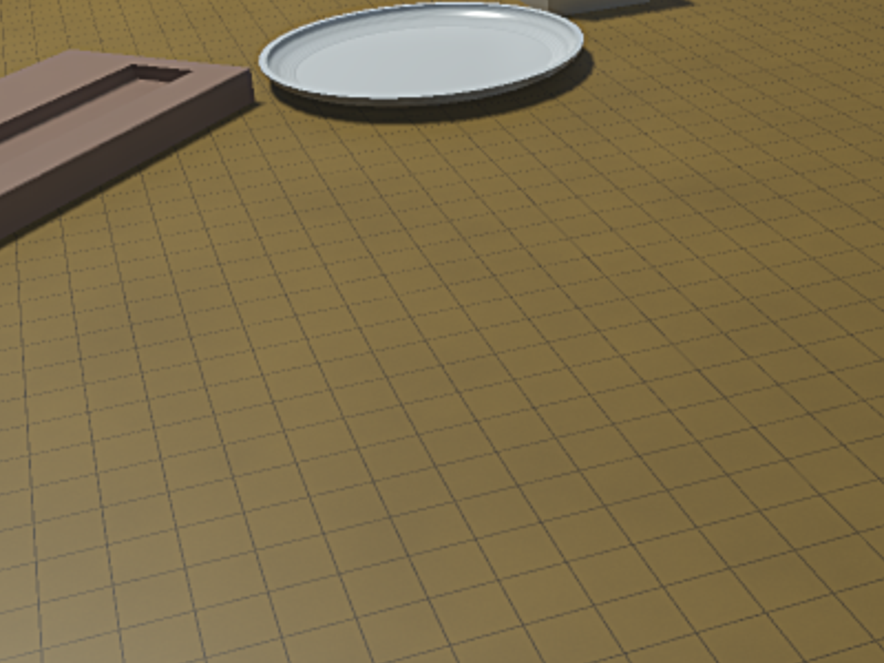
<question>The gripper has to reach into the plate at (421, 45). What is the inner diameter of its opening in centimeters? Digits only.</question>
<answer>14.7</answer>
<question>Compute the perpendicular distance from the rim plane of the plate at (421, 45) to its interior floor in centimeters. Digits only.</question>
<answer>0.8</answer>
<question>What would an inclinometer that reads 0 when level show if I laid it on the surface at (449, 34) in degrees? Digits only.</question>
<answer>1</answer>
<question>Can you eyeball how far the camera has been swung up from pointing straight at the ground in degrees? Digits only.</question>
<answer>62</answer>
